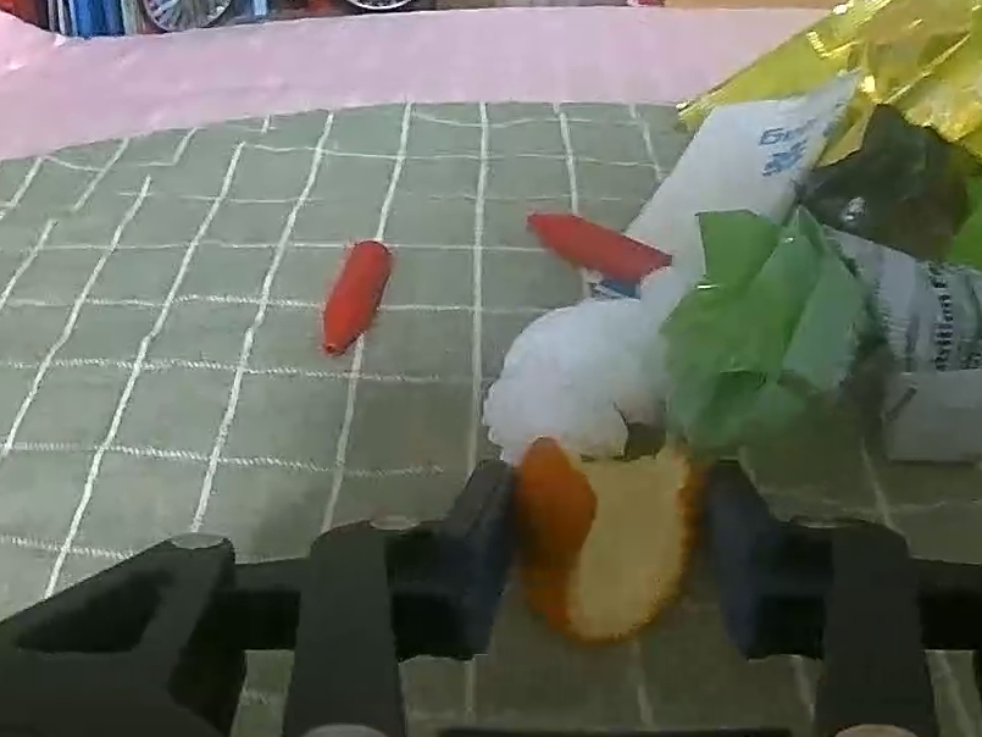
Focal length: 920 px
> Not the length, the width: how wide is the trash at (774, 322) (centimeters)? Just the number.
3.9
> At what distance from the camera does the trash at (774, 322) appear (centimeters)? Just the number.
16.9
